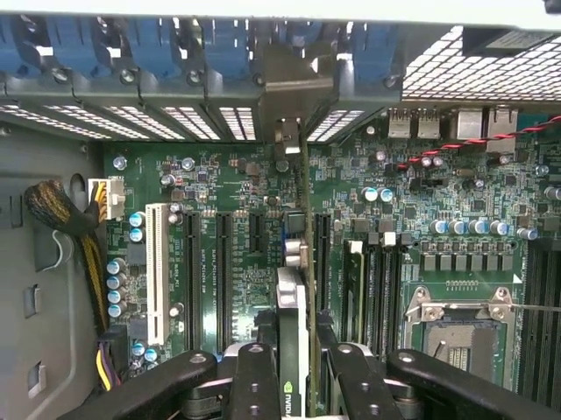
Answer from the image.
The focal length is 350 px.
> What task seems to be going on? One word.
Assembly
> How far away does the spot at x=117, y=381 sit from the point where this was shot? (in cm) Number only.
18.5
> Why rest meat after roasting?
To keep it juicy
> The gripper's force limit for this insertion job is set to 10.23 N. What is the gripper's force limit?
The gripper's force limit is 10.23 N.
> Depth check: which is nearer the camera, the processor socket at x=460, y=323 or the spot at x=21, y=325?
spot at x=21, y=325
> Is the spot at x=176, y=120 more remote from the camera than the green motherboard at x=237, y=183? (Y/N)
N.
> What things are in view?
Circuit board, card, gripper, cables, slots, metal case
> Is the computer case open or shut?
Open
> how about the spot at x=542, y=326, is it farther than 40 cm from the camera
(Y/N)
N.
